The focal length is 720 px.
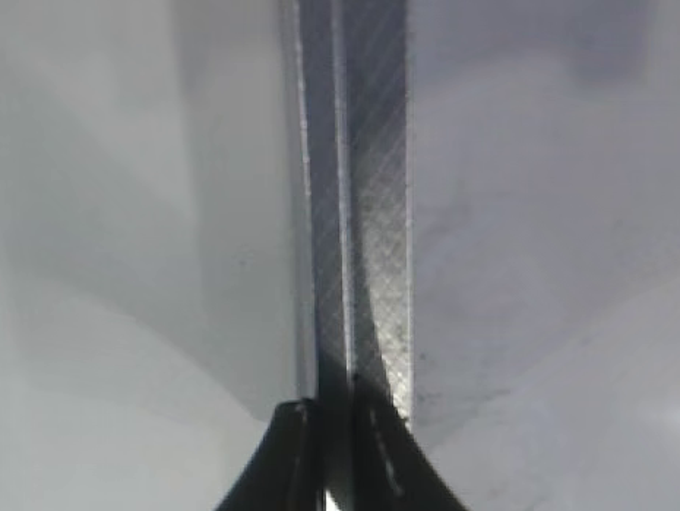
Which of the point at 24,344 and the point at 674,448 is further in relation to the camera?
the point at 674,448

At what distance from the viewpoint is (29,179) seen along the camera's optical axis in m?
0.106

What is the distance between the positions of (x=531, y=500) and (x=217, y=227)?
81mm

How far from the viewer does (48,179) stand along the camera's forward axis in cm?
10.7

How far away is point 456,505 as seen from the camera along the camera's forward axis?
3.39 inches

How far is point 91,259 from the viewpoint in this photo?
11.2 centimetres

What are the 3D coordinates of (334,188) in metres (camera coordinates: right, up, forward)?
(-0.001, 0.011, 0.113)

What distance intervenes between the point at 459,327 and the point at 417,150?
1.28 inches

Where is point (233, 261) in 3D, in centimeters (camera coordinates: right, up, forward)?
(-1.8, -0.1, 11.7)

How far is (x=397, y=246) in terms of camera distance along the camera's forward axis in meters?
0.118

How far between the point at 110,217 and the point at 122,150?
11 millimetres

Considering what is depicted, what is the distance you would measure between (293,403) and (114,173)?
0.046m

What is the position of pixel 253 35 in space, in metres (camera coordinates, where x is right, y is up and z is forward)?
(-0.013, 0.032, 0.107)

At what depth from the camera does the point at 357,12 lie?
105 mm

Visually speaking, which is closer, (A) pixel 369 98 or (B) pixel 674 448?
(A) pixel 369 98

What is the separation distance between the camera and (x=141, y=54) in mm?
104

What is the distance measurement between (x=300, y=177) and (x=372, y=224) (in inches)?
0.54

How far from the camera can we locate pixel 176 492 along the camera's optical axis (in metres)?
0.128

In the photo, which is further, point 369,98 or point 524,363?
point 524,363

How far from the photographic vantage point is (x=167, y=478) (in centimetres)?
12.7
